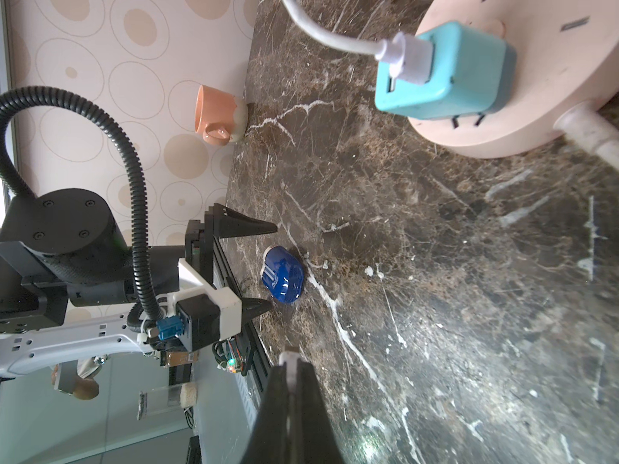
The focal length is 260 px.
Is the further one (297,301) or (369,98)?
(297,301)

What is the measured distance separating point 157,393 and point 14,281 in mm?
708

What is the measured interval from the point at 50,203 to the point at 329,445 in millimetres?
250

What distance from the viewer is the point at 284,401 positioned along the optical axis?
0.242 ft

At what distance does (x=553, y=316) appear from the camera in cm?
13.4

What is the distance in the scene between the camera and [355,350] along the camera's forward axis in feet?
0.79

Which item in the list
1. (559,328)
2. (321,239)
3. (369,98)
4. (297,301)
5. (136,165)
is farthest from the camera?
(297,301)

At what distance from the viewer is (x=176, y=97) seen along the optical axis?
57.4 centimetres

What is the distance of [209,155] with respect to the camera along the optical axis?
0.66 m

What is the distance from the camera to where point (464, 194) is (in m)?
0.17

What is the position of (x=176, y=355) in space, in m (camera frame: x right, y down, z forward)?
(-0.397, 0.345, 0.748)

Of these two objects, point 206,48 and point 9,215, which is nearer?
point 9,215

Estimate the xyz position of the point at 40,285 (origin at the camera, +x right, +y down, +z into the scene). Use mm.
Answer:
(-230, 43, 205)

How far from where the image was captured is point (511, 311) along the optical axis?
0.15 m

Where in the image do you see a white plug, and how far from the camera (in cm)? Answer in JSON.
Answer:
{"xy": [291, 370], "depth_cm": 8.6}

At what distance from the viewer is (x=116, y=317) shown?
39.2cm

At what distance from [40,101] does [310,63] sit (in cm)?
28.4

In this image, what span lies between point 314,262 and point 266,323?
16.1cm
